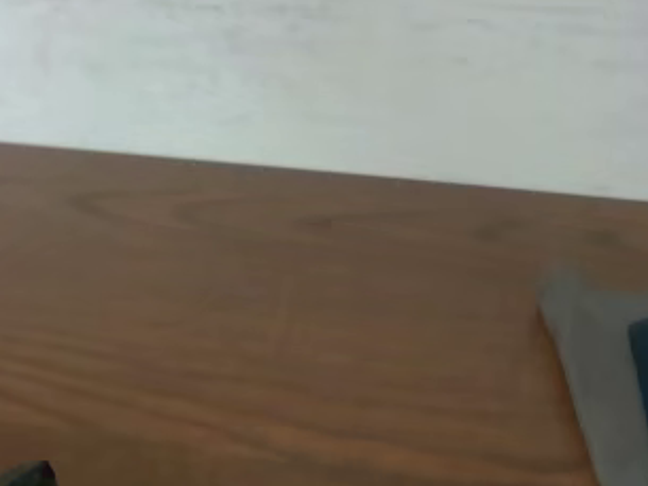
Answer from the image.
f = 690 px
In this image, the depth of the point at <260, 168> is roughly 630 mm.
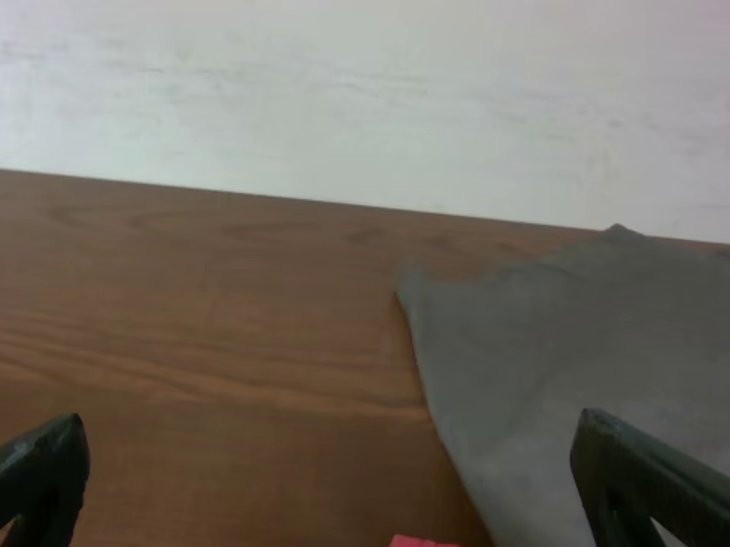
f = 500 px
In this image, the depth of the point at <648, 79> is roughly 524 mm.
